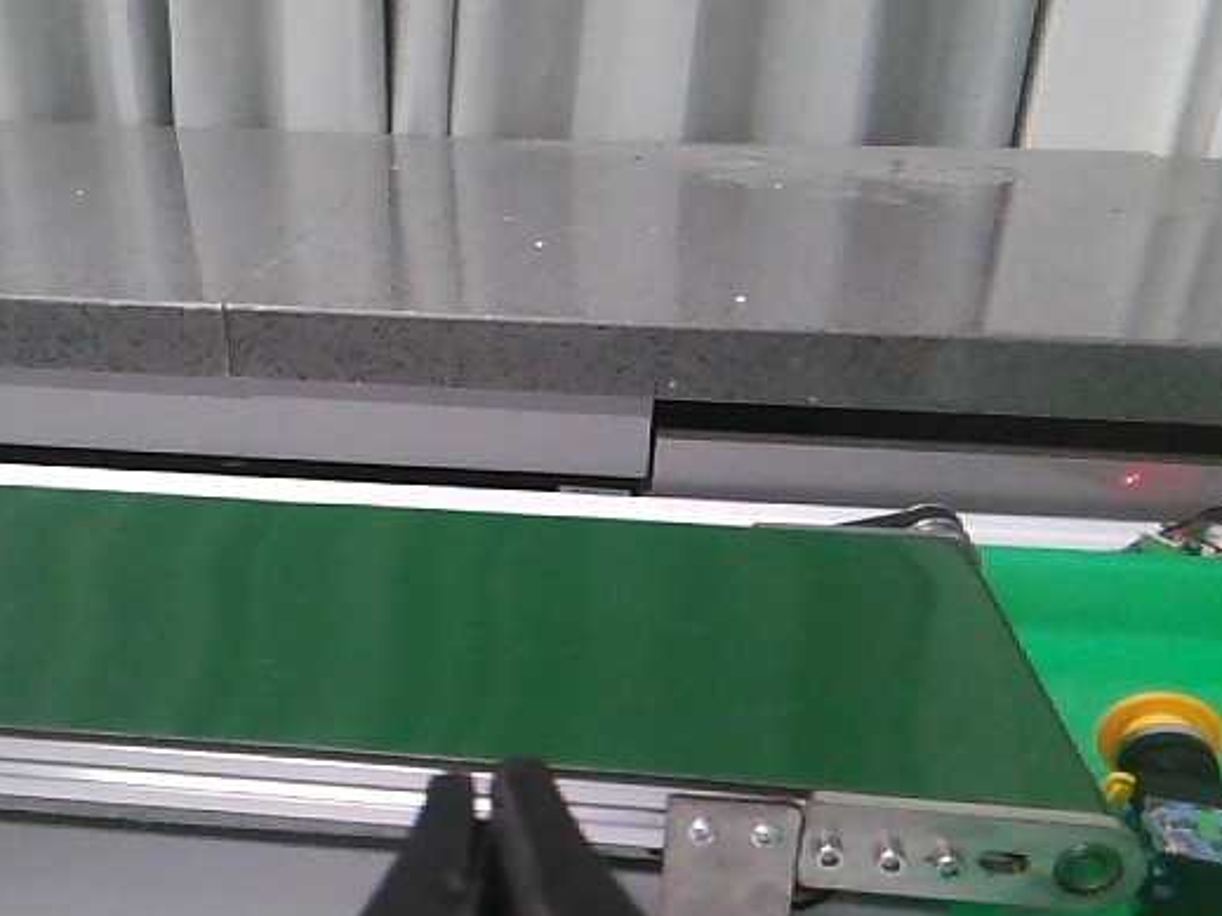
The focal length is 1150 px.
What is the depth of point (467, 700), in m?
0.322
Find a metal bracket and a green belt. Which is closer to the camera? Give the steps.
Metal bracket: at (733, 884), depth ≈ 29.5 cm
Green belt: at (370, 622), depth ≈ 35.9 cm
Depths: 29.5 < 35.9
Answer: metal bracket
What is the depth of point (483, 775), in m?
0.285
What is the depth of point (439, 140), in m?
1.127
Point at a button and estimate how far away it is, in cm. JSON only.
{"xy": [1169, 790], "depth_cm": 34.6}
